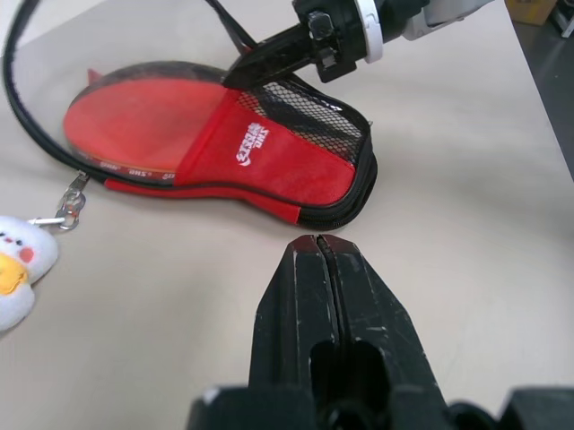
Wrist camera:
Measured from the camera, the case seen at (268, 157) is 247 millimetres away.
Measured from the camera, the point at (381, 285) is 71 millimetres away.
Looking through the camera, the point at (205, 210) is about 260 millimetres away.
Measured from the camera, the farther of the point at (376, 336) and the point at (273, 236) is the point at (273, 236).
